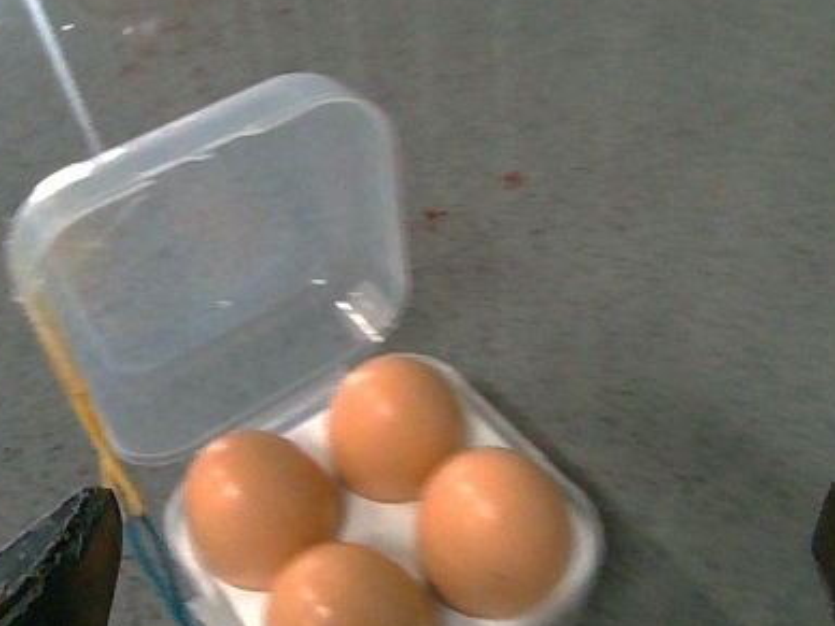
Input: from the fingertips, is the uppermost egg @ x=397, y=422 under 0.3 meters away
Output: Yes.
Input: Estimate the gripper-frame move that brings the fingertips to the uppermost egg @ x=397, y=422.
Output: Left by 0.004 meters, down by 0.078 meters, forward by 0.121 meters.
